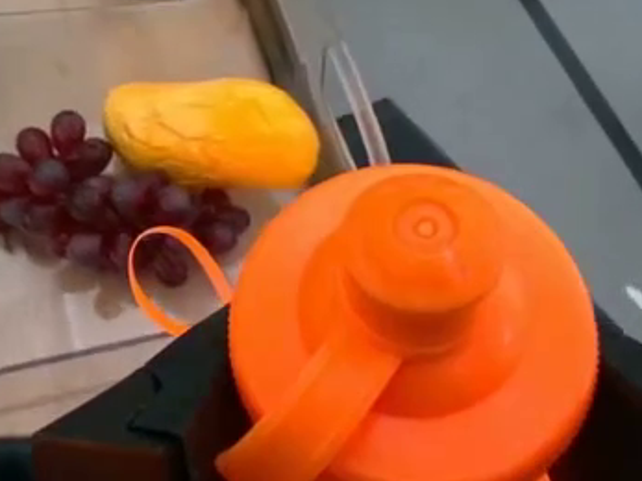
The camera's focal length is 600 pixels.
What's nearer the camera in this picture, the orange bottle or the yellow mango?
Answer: the orange bottle
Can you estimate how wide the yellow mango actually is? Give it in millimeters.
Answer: 53 mm
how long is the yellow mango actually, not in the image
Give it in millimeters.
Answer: 110 mm
